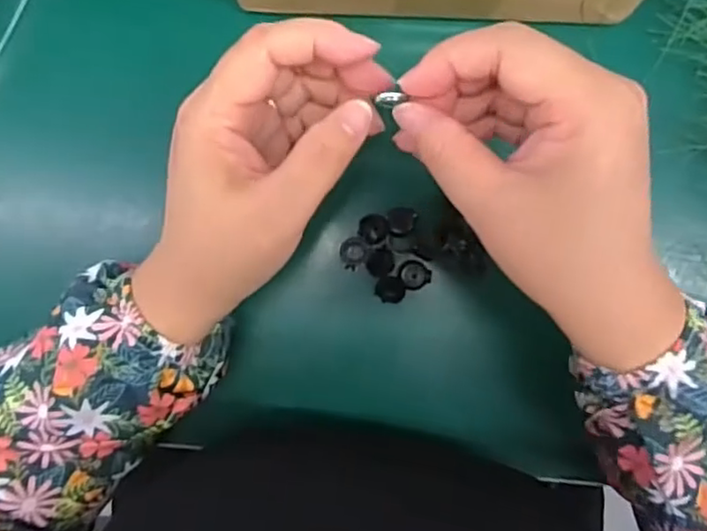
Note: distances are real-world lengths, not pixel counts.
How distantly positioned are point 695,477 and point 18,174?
0.356m

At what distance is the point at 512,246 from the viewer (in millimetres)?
221

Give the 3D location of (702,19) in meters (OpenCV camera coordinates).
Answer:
(0.181, -0.127, 0.328)

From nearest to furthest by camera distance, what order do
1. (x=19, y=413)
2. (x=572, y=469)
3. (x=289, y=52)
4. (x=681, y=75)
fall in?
(x=289, y=52) < (x=19, y=413) < (x=681, y=75) < (x=572, y=469)

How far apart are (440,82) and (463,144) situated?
0.024 meters

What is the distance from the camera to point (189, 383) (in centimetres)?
28.0

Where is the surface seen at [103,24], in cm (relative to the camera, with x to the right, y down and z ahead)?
(-13.8, -13.4, 35.1)

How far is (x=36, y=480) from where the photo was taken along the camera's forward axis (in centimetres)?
28.6

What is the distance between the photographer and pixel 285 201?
23.3 centimetres

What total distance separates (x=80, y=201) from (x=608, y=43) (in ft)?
1.003

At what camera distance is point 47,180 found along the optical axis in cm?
34.9

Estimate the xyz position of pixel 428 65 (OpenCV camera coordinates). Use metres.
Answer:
(0.026, -0.069, 0.220)

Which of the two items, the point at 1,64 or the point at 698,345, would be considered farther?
the point at 1,64

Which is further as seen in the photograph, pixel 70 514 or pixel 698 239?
pixel 698 239

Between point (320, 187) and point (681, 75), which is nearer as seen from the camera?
point (320, 187)

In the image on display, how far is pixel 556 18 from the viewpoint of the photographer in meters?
0.320

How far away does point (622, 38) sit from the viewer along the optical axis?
1.145 ft

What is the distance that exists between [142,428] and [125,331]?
4.8cm

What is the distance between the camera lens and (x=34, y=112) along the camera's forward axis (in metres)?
0.346

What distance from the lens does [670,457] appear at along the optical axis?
243mm

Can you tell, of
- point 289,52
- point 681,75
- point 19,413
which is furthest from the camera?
point 681,75

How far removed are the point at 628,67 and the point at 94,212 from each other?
307 millimetres

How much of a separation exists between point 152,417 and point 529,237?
0.176 m
